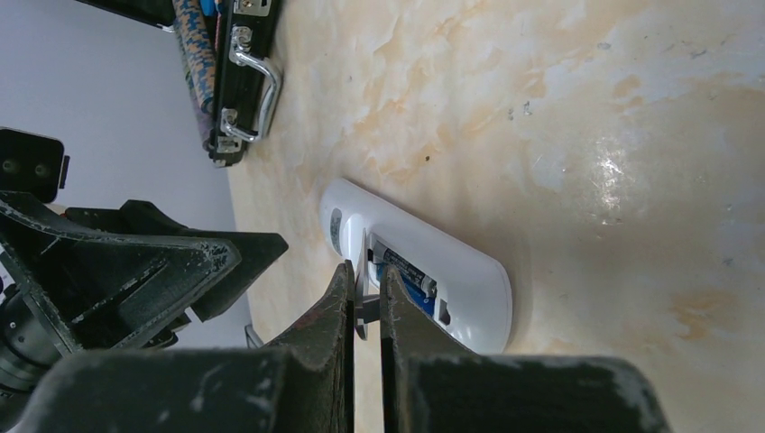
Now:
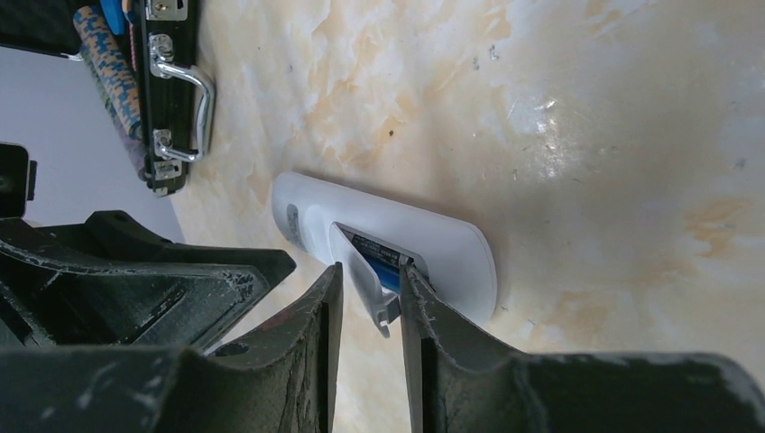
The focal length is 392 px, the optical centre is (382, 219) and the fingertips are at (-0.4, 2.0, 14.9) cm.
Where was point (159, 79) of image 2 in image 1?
[234, 65]
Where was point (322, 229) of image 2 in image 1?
[359, 237]
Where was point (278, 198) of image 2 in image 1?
[326, 201]
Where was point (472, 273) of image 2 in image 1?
[488, 305]
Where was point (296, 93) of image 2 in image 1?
[351, 102]
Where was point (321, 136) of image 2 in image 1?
[366, 146]
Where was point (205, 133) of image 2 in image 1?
[266, 118]
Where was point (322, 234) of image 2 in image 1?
[358, 241]
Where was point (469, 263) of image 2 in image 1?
[487, 296]
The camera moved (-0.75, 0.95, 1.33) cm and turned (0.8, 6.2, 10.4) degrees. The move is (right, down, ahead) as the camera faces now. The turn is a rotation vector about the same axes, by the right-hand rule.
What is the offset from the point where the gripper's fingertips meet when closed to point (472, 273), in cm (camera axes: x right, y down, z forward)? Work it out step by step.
Match in image 1: (488, 305)
Lens distortion: small
With the camera's turn undone = (488, 305) rotated by (-0.8, -6.2, -10.4) degrees = (458, 292)
Parallax in y = 292 - 273 = 19 px
Pixels from centre = 292 - 219 = 73 px
Depth = (focal length * move down - pixels from centre * move ahead) / parallax = (392 * 0.95 - 73 * 1.33) / 19 = (372.4 - 97.09) / 19 = 275.31 / 19 = 14.5 cm
Right of the camera = (x - centre x) * depth / focal length = (472 - 382) * 14.5 / 392 = 3.3 cm
Down from the camera = (y - centre y) * depth / focal length = (273 - 219) * 14.5 / 392 = 2.0 cm
Offset = (right, down, depth) - fingertips = (3.3, 2.0, 14.5) - (-0.4, 2.0, 14.9) = (3.7, 0.0, -0.4) cm
Is that point where the fingertips would close? maybe
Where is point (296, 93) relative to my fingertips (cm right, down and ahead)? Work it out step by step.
Match in image 1: (351, 102)
Lens distortion: small
With the camera's turn undone = (351, 102) rotated by (-0.8, -6.2, -10.4) degrees = (288, 117)
Parallax in y = 117 - 93 = 24 px
Pixels from centre = 117 - 219 = -102 px
Depth = (focal length * move down - pixels from centre * move ahead) / parallax = (392 * 0.95 - (-102) * 1.33) / 24 = (372.4 - (-135.66)) / 24 = 508.06 / 24 = 21.2 cm
Right of the camera = (x - centre x) * depth / focal length = (296 - 382) * 21.2 / 392 = -4.7 cm
Down from the camera = (y - centre y) * depth / focal length = (93 - 219) * 21.2 / 392 = -6.8 cm
Offset = (right, down, depth) - fingertips = (-4.7, -6.8, 21.2) - (-0.4, 2.0, 14.9) = (-4.3, -8.8, 6.3) cm
Is that point where the fingertips would close? no
